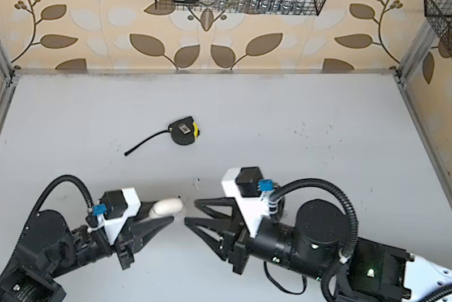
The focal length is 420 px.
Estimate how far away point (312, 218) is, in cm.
48.9
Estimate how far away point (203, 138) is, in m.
1.078
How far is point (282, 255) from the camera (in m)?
0.545
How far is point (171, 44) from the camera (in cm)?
119.2
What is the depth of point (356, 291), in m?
0.505
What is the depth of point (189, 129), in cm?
105.1
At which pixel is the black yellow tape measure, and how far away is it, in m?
(184, 131), 1.051 m
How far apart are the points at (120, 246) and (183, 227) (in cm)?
9.6
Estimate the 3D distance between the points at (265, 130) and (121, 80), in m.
0.438
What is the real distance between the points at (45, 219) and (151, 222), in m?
0.163
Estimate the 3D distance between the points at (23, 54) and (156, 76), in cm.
39.6
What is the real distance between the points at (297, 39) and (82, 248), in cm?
84.8
